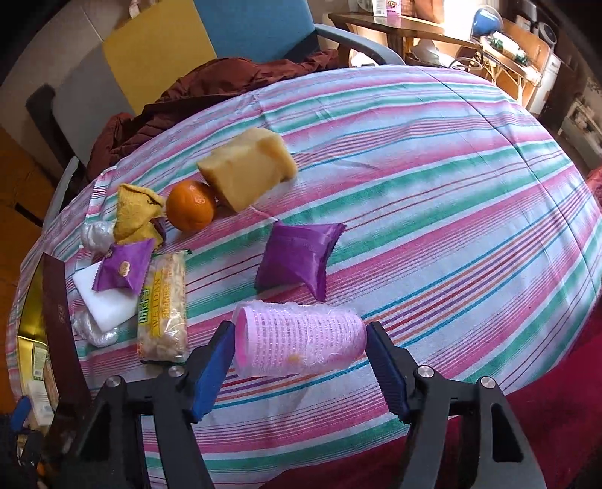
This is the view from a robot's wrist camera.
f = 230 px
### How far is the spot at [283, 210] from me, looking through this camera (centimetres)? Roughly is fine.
20 centimetres

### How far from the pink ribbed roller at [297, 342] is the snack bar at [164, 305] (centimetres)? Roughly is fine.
13 centimetres

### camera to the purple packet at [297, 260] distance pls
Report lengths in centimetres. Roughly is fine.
15 centimetres

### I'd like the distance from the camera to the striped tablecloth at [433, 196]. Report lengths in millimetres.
184 millimetres

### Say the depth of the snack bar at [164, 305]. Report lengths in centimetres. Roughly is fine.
16 centimetres

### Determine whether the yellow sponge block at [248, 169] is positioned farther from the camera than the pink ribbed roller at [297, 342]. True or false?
true

